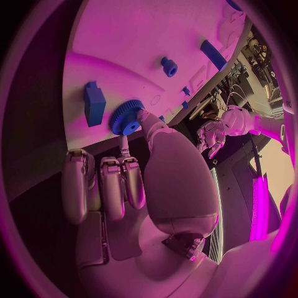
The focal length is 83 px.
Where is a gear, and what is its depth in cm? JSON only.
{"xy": [127, 118], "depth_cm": 11.2}
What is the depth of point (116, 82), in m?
0.071
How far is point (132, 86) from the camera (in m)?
0.089
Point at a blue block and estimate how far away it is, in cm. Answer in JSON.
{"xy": [94, 102], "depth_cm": 4.9}
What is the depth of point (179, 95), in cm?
20.0
